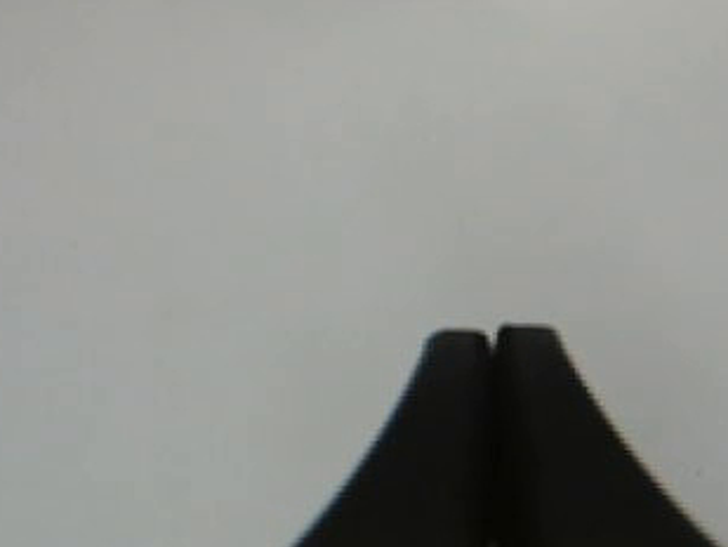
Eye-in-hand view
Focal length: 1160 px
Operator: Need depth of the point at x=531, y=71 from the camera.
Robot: 47.6 centimetres
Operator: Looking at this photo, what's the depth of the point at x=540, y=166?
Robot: 44.8 centimetres
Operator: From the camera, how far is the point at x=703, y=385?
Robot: 38.2 centimetres
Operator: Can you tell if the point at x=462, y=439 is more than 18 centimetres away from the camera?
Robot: nope
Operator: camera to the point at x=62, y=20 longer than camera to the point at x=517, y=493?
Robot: yep
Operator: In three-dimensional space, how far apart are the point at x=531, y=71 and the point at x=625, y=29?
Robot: 4.6 centimetres
